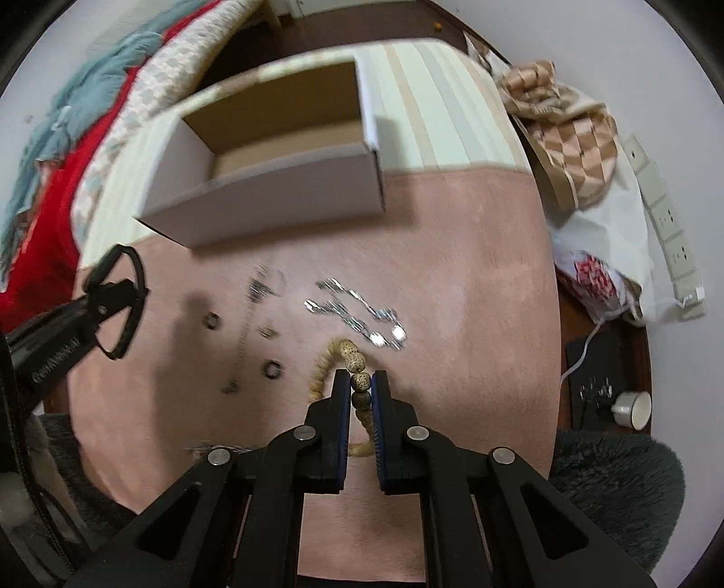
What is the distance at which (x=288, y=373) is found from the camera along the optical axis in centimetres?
18.2

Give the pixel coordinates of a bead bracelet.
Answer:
[348, 358]

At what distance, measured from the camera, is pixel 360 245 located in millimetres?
194

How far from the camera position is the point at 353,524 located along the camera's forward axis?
15.2cm

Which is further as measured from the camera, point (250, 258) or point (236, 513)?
point (250, 258)

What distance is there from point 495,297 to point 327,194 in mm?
130

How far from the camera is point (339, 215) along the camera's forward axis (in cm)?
19.5

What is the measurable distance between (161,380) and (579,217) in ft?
2.478

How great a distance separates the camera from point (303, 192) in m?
0.164

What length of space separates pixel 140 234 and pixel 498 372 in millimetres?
376

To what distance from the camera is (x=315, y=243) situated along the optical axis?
0.654 feet

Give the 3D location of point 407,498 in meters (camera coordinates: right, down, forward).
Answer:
(0.031, 0.128, 0.153)

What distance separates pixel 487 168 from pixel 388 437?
216 mm

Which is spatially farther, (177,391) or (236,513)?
(177,391)

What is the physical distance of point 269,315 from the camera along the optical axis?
0.193m

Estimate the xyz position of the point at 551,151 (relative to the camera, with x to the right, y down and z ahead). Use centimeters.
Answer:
(42.5, -34.7, 43.9)

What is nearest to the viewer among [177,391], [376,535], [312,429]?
[312,429]

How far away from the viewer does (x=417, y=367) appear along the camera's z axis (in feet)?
0.561
